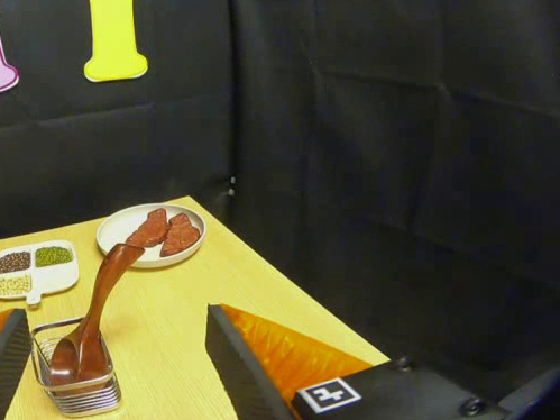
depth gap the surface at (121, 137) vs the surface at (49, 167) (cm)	10.1
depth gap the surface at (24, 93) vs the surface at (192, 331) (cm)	11.0
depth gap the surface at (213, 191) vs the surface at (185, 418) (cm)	72.4
